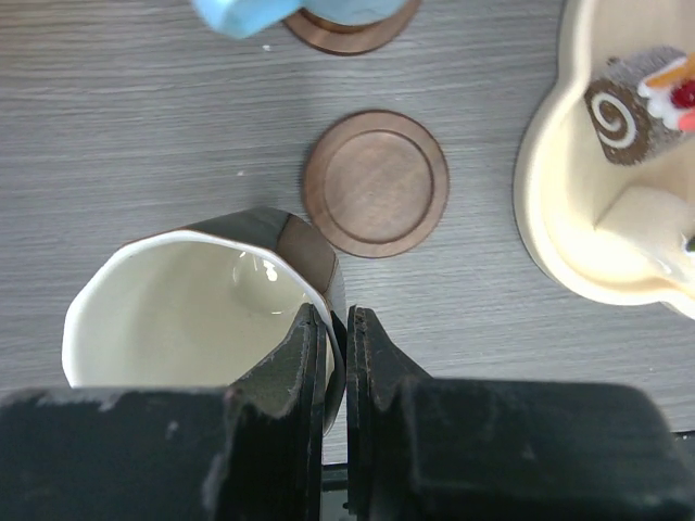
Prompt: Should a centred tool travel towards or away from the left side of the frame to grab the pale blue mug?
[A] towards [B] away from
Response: A

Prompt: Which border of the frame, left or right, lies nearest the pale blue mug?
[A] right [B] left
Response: B

